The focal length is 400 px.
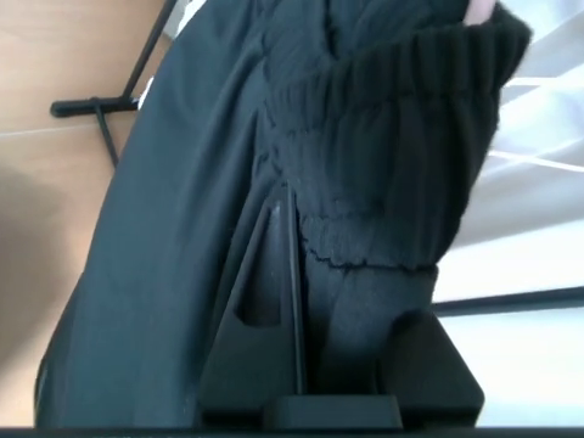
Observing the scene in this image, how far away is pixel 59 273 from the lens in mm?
992

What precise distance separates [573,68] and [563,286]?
1.074ft

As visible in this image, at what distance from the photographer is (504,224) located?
68.0cm

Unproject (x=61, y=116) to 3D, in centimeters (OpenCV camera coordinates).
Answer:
(-65.0, -29.0, 108.4)

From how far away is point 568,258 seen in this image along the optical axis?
0.608 meters

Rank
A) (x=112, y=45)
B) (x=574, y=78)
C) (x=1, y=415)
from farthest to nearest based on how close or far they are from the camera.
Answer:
(x=112, y=45) > (x=1, y=415) > (x=574, y=78)

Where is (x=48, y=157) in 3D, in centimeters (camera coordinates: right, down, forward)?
(-66.0, -16.6, 103.9)

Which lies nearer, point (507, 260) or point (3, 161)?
point (507, 260)

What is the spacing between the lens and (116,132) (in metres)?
1.163

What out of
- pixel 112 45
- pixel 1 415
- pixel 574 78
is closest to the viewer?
pixel 574 78

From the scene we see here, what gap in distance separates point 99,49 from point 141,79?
0.149 meters

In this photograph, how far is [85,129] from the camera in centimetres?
111.4

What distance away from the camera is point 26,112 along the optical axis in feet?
3.391

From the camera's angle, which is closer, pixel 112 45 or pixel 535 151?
pixel 535 151

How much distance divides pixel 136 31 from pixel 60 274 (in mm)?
824

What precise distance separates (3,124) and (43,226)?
0.287 m

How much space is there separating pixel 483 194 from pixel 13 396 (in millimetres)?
1101

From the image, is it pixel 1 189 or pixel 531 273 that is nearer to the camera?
pixel 531 273

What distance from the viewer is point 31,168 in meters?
1.009

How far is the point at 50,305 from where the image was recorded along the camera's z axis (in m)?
0.965

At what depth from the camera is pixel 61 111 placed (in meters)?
1.081

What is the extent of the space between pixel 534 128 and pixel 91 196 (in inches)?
41.45

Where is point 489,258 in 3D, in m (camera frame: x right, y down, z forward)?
(0.361, 0.072, 0.718)
